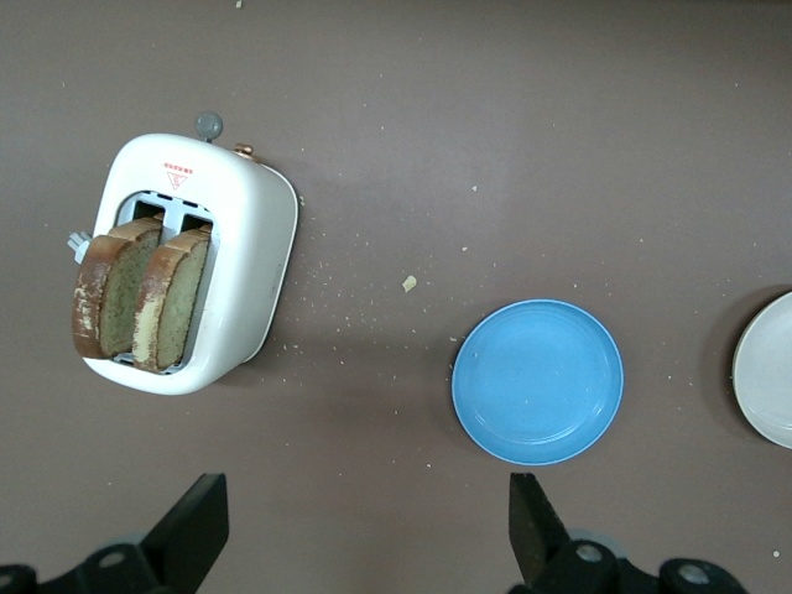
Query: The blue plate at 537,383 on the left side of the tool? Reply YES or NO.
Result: NO
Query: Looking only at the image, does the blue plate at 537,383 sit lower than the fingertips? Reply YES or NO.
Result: NO.
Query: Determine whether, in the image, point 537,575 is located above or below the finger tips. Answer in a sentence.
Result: Point 537,575 appears below the finger tips in the image.
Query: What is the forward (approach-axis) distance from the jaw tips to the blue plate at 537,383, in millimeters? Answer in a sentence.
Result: Looking down the gripper's axis, the fingertips are behind the blue plate at 537,383 by 399 mm.
